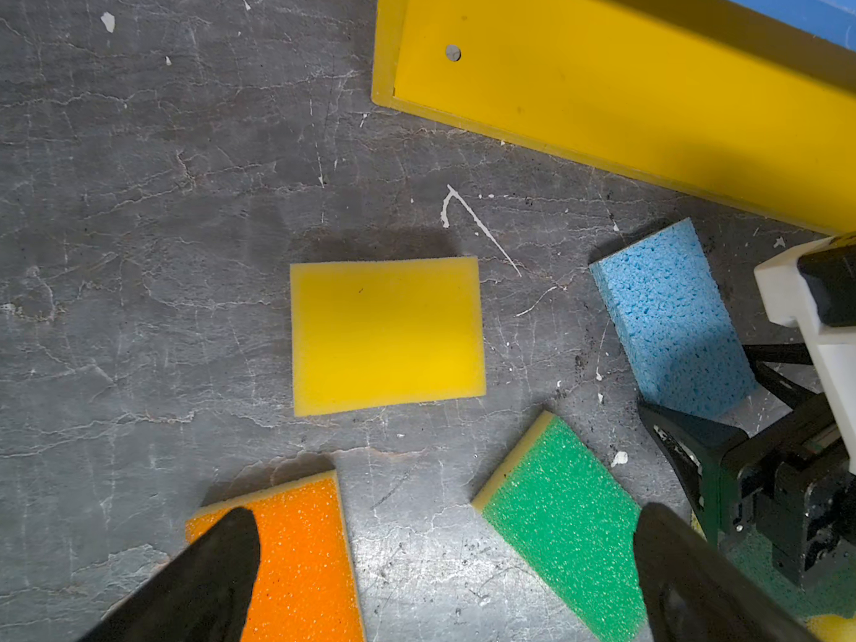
Q: Does moving the bright green sponge near (563, 524) rightward, as the camera sees it, eat into the gap between it and the orange sponge near (300, 583)?
A: no
Q: In image coordinates where y increases downward, which object has the smaller y value: the yellow sponge near (386, 334) or the orange sponge near (300, 583)?
A: the yellow sponge
Q: In the horizontal range covered by the orange sponge near (300, 583) and the bright green sponge near (563, 524), is the orange sponge near (300, 583) at the left or right end?
A: left
